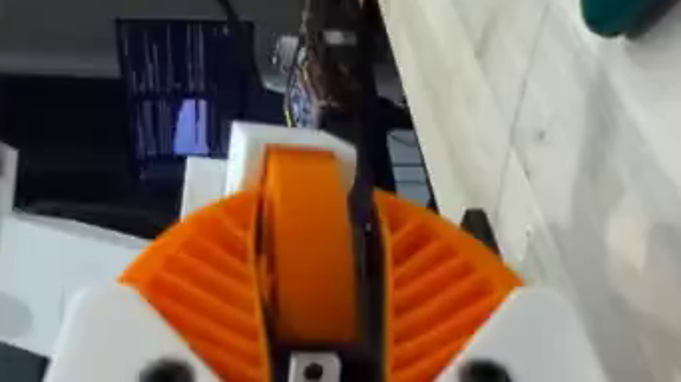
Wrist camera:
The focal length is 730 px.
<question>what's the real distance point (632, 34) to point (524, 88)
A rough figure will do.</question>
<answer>~4 inches</answer>
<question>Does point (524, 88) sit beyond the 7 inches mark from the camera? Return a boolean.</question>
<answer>true</answer>
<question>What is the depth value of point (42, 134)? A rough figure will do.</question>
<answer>~119 inches</answer>
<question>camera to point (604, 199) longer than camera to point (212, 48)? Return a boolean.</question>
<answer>false</answer>
